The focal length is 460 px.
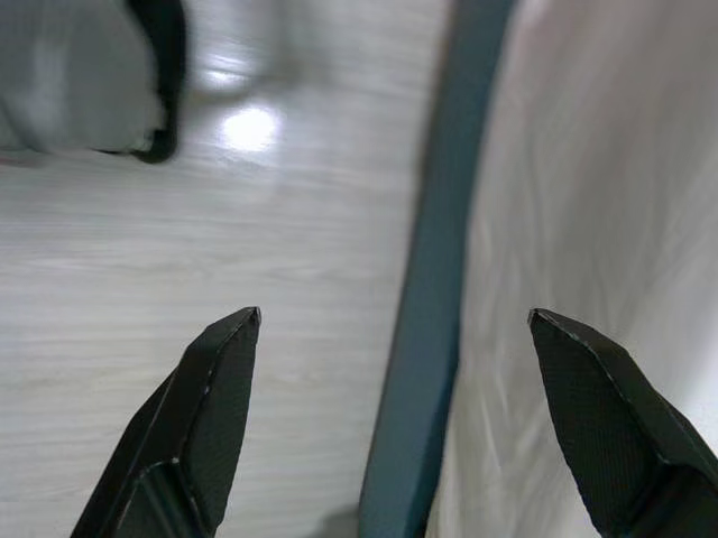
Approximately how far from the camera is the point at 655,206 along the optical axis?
25.4 centimetres

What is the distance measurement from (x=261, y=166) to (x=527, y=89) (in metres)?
0.33

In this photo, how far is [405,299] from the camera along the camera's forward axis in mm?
672

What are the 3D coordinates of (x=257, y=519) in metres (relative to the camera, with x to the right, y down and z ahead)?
(-0.180, 0.454, 0.792)

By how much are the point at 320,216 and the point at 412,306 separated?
190 mm

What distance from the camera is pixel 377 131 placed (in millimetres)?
579

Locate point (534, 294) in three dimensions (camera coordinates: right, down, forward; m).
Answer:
(0.135, 0.025, 0.349)

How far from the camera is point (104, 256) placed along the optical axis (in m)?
0.58

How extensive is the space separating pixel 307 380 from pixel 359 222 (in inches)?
10.41

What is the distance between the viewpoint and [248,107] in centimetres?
54.5

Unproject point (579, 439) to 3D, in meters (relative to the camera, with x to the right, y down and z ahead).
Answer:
(0.043, 0.035, 0.088)

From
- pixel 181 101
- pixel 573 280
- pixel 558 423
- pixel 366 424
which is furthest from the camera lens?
pixel 366 424

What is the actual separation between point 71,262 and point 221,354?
60.2cm

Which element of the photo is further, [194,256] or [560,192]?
[194,256]

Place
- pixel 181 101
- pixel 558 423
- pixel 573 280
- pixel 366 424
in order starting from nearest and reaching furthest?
pixel 558 423 → pixel 573 280 → pixel 181 101 → pixel 366 424

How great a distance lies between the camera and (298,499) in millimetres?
793

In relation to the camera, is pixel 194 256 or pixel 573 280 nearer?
pixel 573 280

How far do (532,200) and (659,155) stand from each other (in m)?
0.11

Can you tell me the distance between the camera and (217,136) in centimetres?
55.1

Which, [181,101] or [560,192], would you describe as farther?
[181,101]

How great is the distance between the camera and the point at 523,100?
0.38m

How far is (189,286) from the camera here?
612 millimetres

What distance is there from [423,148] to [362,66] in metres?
0.13
